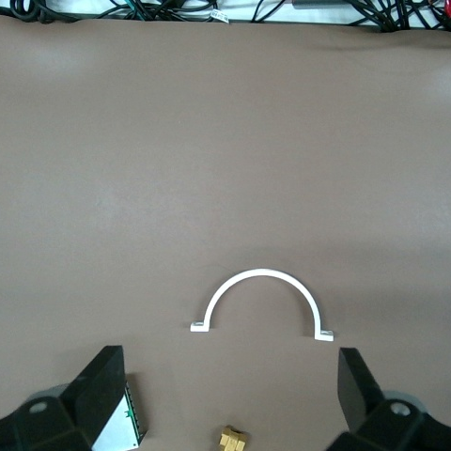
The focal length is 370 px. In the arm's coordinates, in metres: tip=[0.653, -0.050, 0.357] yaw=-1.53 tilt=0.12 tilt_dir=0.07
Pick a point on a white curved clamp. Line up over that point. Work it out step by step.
White curved clamp: at (199, 326)
Where the gripper would land: (248, 281)
Offset right in the picture ≈ -0.068 m
Offset up in the picture ≈ -0.058 m
Picture right, in the arm's axes = (cos(yaw), sin(yaw)) = (cos(-1.53), sin(-1.53)) = (0.041, -0.999)
Picture up, in the arm's axes = (-sin(yaw), cos(yaw)) = (0.999, 0.041)
Move = offset right × picture right + offset up × picture up = -0.068 × (0.041, -0.999) + (-0.058) × (0.999, 0.041) = (-0.061, 0.066) m
Target = tip + move = (0.653, -0.050) + (-0.061, 0.066) = (0.592, 0.016) m
Length of the move = √((-0.061)² + 0.066²) = 0.090 m
Lined up already (within 0.02 m)? 0.090 ≥ 0.02, so no
